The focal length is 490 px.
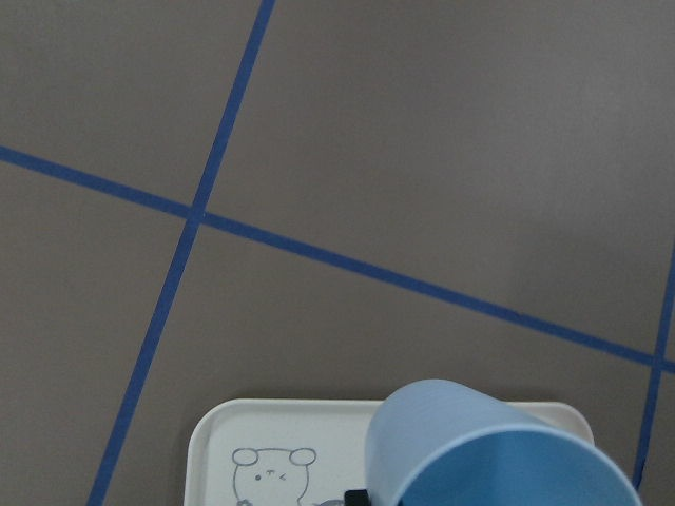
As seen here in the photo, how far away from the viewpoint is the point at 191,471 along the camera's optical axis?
330mm

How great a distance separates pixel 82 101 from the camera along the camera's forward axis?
14.15 inches

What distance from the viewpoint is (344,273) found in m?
0.38

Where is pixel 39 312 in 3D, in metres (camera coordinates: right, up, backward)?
(-0.206, -0.039, -0.338)

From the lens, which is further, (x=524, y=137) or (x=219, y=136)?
(x=524, y=137)

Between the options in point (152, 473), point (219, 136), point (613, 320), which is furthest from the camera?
point (613, 320)

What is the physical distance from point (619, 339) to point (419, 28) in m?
0.31

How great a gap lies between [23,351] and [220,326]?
0.433 ft

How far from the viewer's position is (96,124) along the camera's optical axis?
1.178 feet

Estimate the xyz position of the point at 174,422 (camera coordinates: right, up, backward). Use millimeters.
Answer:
(-115, -117, -344)

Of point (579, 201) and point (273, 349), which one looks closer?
point (273, 349)

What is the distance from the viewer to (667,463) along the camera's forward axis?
403 millimetres

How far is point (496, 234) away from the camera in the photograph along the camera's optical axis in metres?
0.40

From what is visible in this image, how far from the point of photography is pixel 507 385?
1.274 ft

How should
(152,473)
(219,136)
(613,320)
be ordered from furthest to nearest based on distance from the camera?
(613,320)
(219,136)
(152,473)

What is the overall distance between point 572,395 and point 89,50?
46.1cm

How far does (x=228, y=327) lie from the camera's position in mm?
358

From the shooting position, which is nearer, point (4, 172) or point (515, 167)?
point (4, 172)

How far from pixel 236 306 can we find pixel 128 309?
0.07 metres

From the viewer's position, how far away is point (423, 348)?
380 mm

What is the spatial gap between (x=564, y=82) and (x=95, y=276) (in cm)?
41.6

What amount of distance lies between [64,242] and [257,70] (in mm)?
193

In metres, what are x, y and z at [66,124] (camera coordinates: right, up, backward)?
(-0.197, 0.095, -0.356)
